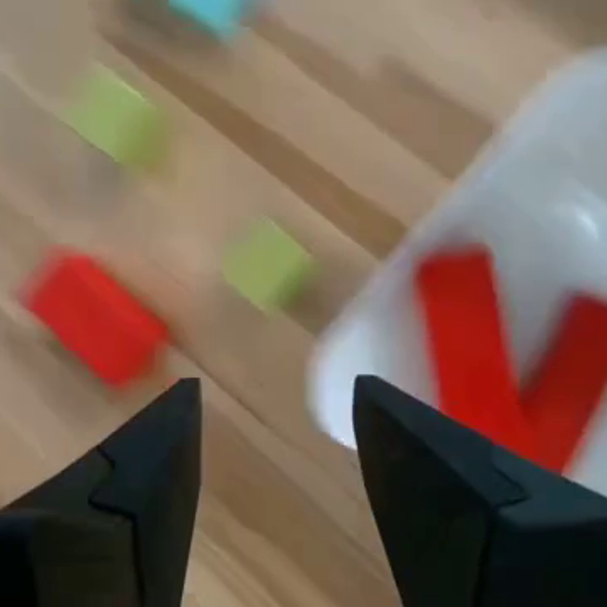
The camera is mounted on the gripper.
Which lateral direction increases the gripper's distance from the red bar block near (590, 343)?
left
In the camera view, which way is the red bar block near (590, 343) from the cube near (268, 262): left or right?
right
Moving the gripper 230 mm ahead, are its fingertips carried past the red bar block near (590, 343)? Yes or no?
yes
